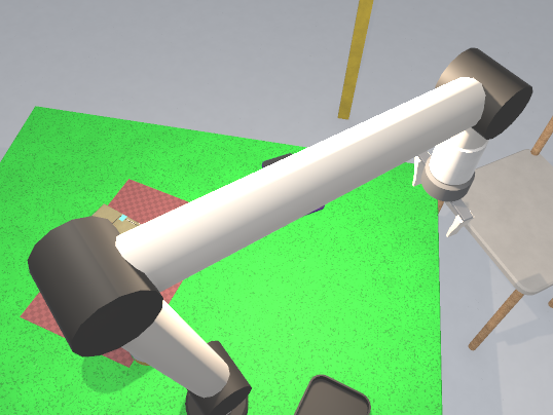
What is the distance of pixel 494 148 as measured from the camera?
247.1cm

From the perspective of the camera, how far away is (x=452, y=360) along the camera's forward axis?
186.5cm

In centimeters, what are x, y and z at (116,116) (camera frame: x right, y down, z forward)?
(-72.8, -41.5, 248.2)

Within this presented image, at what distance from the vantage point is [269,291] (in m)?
0.991

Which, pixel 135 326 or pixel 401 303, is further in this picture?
pixel 401 303

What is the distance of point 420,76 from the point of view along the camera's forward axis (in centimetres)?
274.7

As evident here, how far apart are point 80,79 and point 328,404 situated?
2227 mm

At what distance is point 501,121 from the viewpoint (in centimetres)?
61.4

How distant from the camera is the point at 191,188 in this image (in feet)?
3.684

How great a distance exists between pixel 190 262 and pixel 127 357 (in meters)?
0.541

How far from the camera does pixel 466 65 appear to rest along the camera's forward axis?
0.609 meters

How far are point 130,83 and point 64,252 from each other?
2.364 m

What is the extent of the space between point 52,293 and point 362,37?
1983 millimetres

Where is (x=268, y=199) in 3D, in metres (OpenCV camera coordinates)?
(-0.007, -0.007, 0.468)

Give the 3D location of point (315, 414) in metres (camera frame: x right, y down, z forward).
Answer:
(0.061, 0.329, 0.862)

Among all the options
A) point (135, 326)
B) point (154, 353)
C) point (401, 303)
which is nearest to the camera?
point (135, 326)

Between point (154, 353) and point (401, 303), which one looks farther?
point (401, 303)

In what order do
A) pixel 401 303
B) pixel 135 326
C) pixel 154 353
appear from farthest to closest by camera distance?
pixel 401 303, pixel 154 353, pixel 135 326

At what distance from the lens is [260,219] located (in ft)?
1.526

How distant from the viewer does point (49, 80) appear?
2.603 meters

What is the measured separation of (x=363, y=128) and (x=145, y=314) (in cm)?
26.9

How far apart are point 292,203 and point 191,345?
8.12 inches
